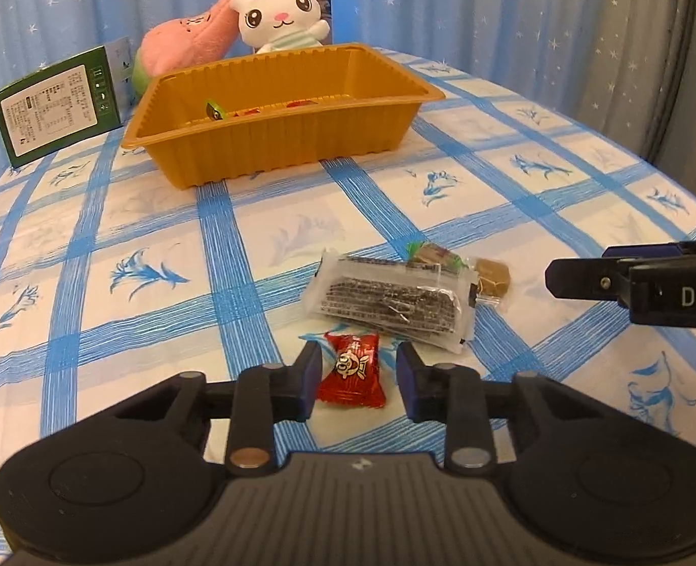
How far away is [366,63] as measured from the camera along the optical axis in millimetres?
403

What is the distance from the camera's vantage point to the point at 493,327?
7.83 inches

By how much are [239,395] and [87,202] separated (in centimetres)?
33.8

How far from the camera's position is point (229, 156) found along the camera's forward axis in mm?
295

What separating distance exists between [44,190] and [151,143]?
22.7 centimetres

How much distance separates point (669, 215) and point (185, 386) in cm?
41.1

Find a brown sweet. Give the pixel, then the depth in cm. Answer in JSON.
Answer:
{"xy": [493, 279], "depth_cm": 20.7}

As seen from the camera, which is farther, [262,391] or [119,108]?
[119,108]

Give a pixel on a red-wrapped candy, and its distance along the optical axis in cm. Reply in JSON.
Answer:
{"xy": [352, 371], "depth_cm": 16.1}

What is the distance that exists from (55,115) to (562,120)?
2.389 ft

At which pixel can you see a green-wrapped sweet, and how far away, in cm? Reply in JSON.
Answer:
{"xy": [432, 257], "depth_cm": 21.7}

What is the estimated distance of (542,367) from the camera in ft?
0.582

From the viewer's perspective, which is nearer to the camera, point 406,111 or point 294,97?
point 406,111

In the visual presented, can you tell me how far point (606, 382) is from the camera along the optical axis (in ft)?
0.539

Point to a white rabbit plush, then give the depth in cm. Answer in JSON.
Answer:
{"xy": [280, 13], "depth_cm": 43.3}

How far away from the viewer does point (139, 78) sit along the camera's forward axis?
476 mm

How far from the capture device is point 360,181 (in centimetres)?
31.1

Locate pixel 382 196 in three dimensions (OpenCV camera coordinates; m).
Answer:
(0.027, -0.069, 0.294)

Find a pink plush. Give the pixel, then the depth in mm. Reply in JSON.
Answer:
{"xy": [189, 44], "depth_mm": 465}

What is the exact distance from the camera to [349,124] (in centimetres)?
30.4

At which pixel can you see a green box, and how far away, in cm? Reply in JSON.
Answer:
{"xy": [57, 105], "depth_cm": 37.8}

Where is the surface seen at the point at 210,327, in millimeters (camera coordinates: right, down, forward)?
(-78, 26, 204)

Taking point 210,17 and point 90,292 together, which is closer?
point 90,292
